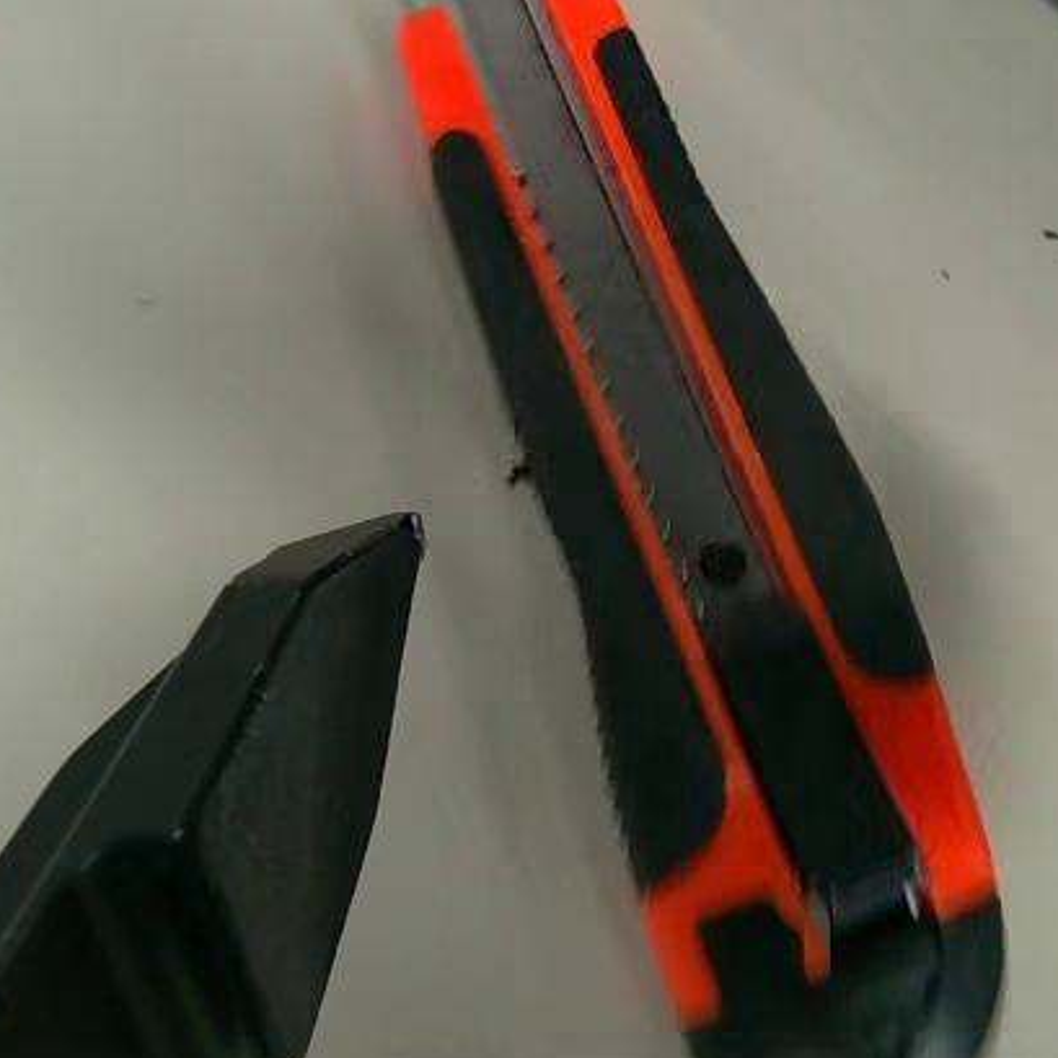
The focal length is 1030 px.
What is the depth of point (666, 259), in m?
0.116
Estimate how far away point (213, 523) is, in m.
0.116
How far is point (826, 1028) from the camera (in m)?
0.095
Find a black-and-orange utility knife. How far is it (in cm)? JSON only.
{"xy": [810, 854], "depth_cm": 9.8}
